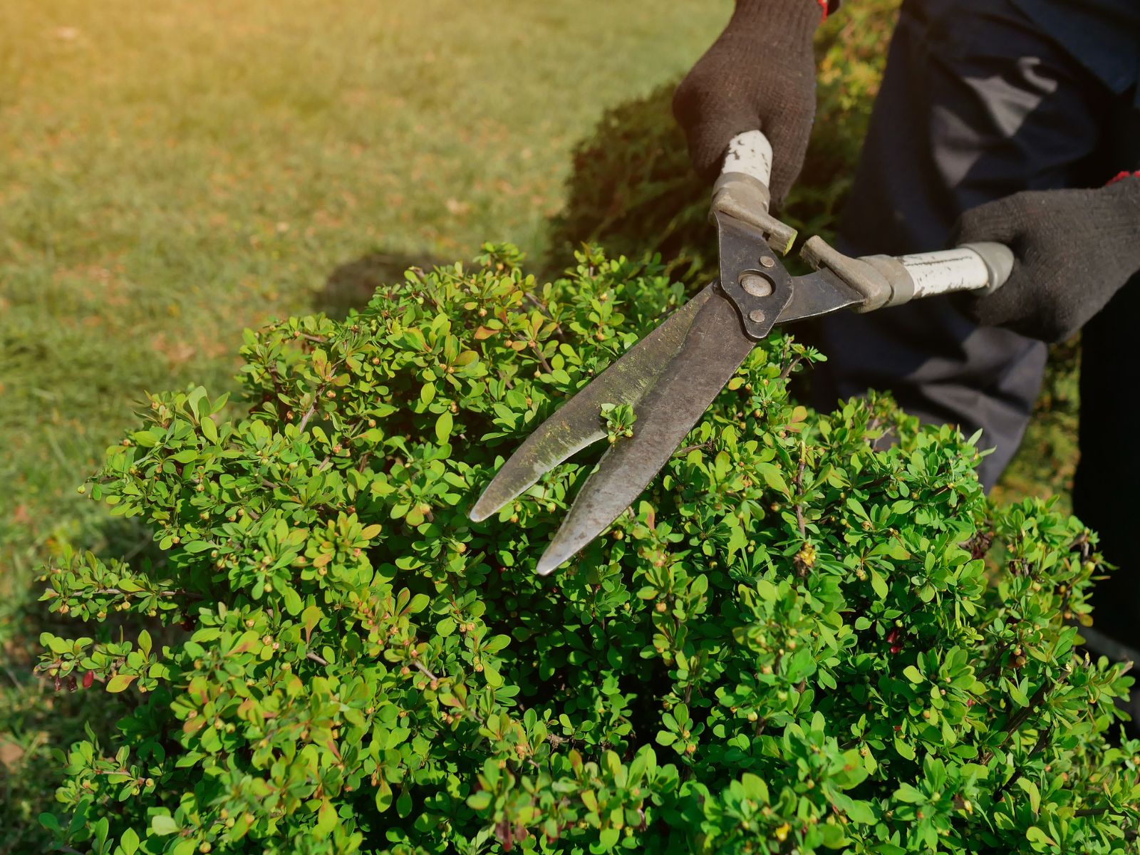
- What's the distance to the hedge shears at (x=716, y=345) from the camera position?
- 29.5 in
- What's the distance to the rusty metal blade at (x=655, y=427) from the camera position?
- 27.9 in
